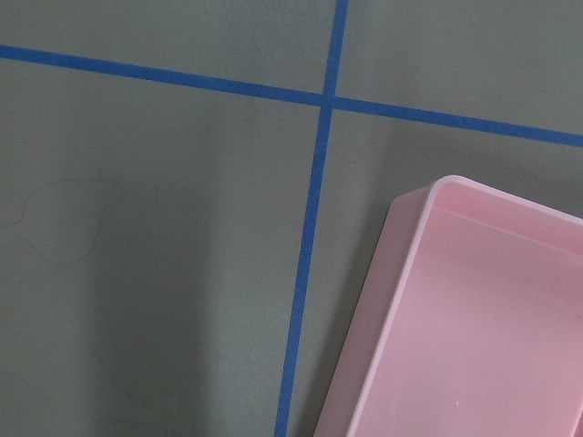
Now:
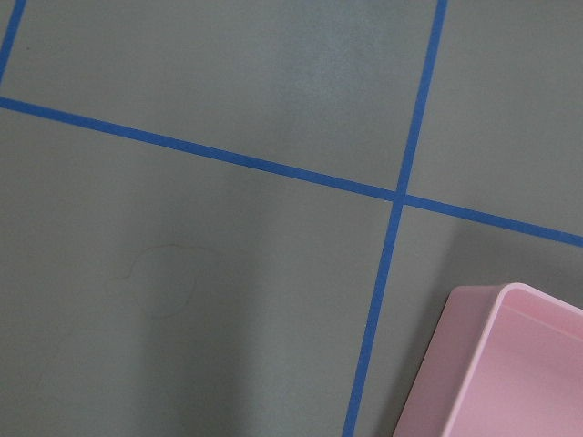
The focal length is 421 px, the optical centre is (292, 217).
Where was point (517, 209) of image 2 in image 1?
[461, 104]
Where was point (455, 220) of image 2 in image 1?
[392, 122]
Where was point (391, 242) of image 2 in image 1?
[321, 154]
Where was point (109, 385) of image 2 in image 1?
[18, 343]
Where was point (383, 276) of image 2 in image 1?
[316, 193]
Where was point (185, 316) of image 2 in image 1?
[94, 259]
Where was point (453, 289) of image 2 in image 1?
[393, 201]
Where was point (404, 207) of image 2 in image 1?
[334, 111]
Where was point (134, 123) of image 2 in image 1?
[1, 37]
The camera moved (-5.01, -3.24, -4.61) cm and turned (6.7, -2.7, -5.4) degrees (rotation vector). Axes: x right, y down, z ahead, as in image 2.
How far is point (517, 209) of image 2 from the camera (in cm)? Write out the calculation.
Same point in image 1: (461, 104)
Lens distortion: small
Corrected for the turn = (461, 104) rotated by (-6.7, 2.7, 5.4) degrees = (488, 171)
Shift in y = 171 - 209 = -38 px
Pixels from centre = 171 - 217 = -46 px
Depth = (focal length * move down - pixels from centre * move ahead) / shift = (421 * (-3.24) - (-46) * (-4.61)) / (-38) = (-1364.04 - 212.06) / (-38) = -1576.1 / (-38) = 41.5 cm
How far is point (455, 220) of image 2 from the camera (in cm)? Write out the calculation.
Same point in image 1: (392, 122)
Lens distortion: small
Corrected for the turn = (392, 122) rotated by (-6.7, 2.7, 5.4) degrees = (417, 182)
Shift in x = 417 - 455 = -38 px
Pixels from centre = 417 - 292 = 125 px
Depth = (focal length * move right - pixels from centre * move ahead) / shift = (421 * (-5.01) - 125 * (-4.61)) / (-38) = (-2109.21 - (-576.25)) / (-38) = -1532.96 / (-38) = 40.3 cm
